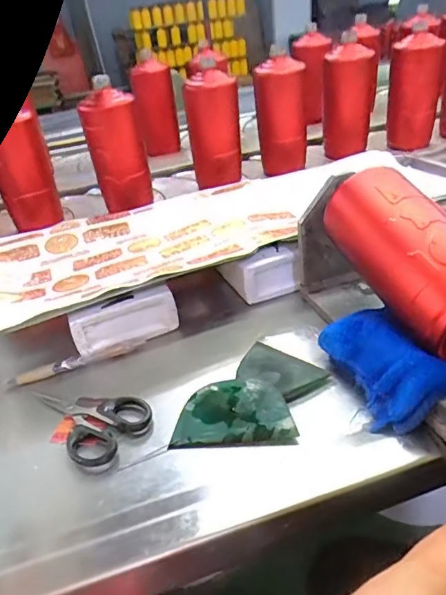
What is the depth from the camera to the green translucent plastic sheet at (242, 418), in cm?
37.2
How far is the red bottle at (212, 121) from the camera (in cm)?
74.4
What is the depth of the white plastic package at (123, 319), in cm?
47.5
